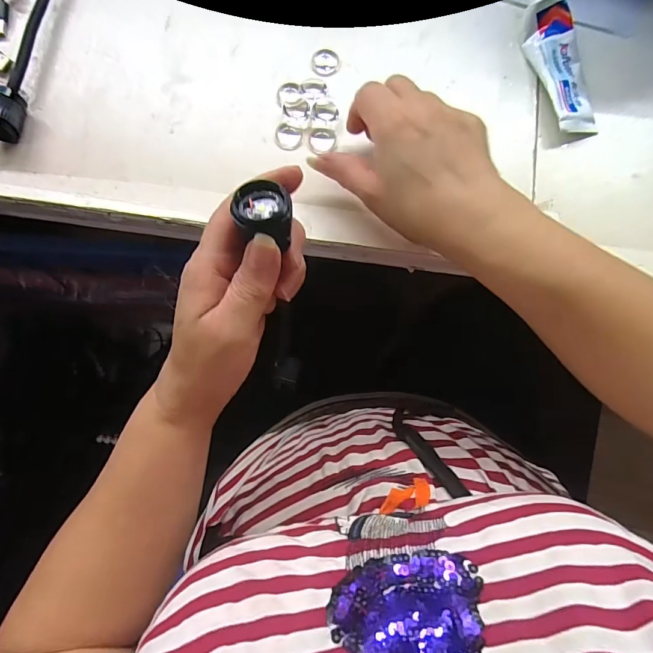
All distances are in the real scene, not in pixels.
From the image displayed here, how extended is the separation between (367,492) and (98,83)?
1.213 ft

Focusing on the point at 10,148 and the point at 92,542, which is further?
the point at 10,148

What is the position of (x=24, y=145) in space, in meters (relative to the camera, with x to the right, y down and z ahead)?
(-0.231, -0.139, 0.306)

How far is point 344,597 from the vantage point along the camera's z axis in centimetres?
19.0

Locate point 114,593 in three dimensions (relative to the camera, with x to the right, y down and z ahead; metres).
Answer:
(-0.124, 0.156, 0.235)

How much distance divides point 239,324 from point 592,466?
590 mm

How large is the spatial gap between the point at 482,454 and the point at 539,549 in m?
0.113

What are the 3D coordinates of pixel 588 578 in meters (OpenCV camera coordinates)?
(0.117, 0.113, 0.179)

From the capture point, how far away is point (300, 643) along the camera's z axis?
0.174 meters

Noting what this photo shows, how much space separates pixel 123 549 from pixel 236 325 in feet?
0.519

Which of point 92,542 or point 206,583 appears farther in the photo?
point 92,542

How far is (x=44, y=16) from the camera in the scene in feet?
1.061

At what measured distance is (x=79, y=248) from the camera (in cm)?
57.5

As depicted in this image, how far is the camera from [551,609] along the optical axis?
6.73 inches

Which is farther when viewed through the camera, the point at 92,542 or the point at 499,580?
the point at 92,542

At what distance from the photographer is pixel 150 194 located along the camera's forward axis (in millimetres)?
297

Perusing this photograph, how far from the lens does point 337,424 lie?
361 millimetres

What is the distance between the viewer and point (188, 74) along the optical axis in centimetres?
31.7

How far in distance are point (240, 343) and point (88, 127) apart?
0.777 ft

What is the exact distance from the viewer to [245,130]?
0.308 metres

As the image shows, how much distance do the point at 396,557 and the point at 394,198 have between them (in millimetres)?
197

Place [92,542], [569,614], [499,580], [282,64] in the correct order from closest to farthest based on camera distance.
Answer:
[569,614] < [499,580] < [92,542] < [282,64]

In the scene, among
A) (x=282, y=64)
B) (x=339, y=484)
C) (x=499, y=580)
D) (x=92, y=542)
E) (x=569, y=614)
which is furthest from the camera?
(x=282, y=64)
